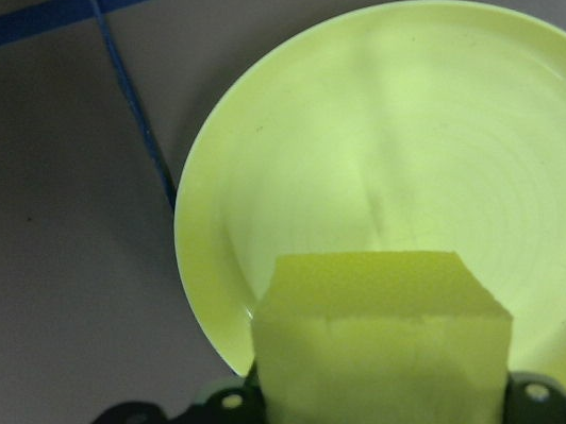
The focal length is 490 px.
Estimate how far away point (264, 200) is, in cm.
20.5
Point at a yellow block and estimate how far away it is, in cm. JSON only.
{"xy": [382, 339], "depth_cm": 10.8}
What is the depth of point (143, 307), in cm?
23.1
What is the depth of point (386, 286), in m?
0.123
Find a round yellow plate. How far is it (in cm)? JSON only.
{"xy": [438, 159], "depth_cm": 19.7}
